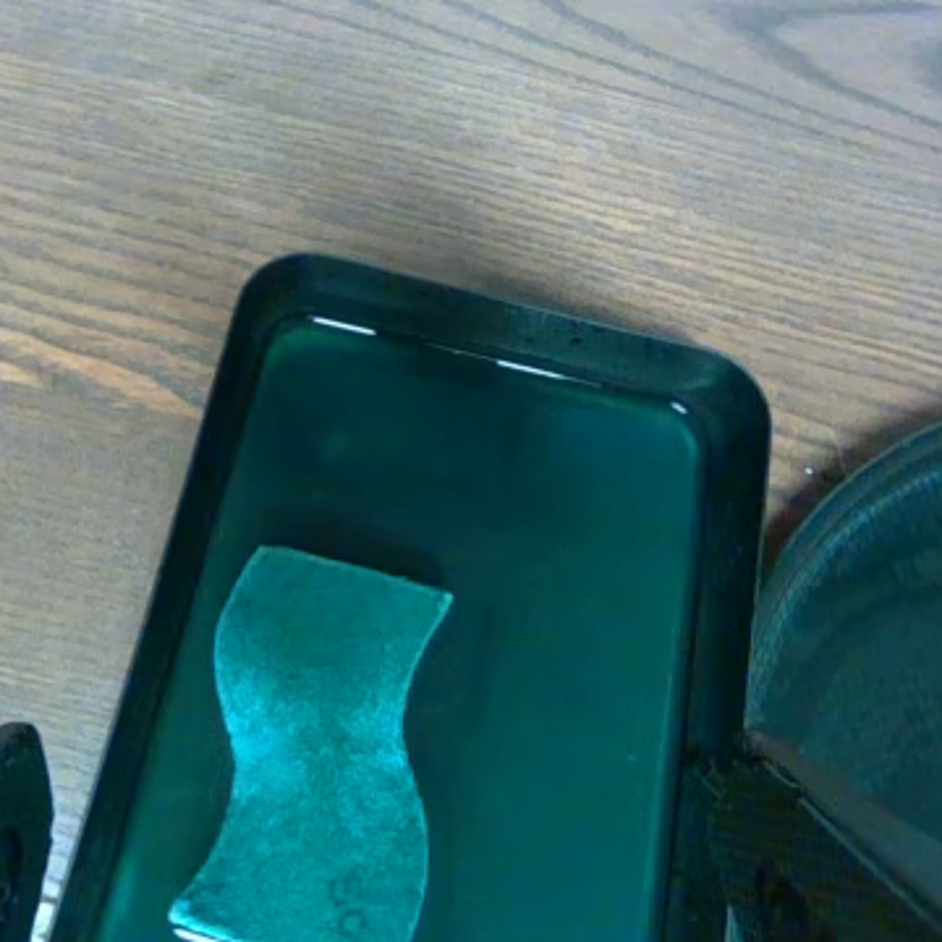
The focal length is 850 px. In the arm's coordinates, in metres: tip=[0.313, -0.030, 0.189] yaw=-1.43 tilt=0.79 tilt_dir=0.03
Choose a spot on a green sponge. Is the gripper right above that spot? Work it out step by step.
Green sponge: at (315, 872)
Going straight down, the gripper lands at: (313, 763)
Error right in the image ~ 0.002 m
Error up in the image ~ -0.031 m
Image right, in the arm's axes = (cos(yaw), sin(yaw)) = (cos(-1.43), sin(-1.43)) = (0.140, -0.990)
Image up, in the arm's axes = (-sin(yaw), cos(yaw)) = (0.990, 0.140)
Move = error right * image right + error up * image up = 0.002 * (0.140, -0.990) + (-0.031) * (0.990, 0.140) = (-0.030, -0.006) m
Target = tip + move = (0.313, -0.030) + (-0.030, -0.006) = (0.283, -0.036) m
Length of the move = sqrt((-0.030)**2 + (-0.006)**2) = 0.031 m
Lined up (within 0.02 m)? 0.031 >= 0.02, so no
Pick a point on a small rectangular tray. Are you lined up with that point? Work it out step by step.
Small rectangular tray: at (495, 448)
Going straight down, the gripper lands at: (313, 763)
Error right in the image ~ 0.065 m
Error up in the image ~ 0.113 m
Image right, in the arm's axes = (cos(yaw), sin(yaw)) = (cos(-1.43), sin(-1.43)) = (0.140, -0.990)
Image up, in the arm's axes = (-sin(yaw), cos(yaw)) = (0.990, 0.140)
Move = error right * image right + error up * image up = 0.065 * (0.140, -0.990) + 0.113 * (0.990, 0.140) = (0.121, -0.049) m
Target = tip + move = (0.313, -0.030) + (0.121, -0.049) = (0.434, -0.079) m
Length of the move = sqrt(0.121**2 + (-0.049)**2) = 0.131 m
Lined up (within 0.02 m)? 0.131 >= 0.02, so no
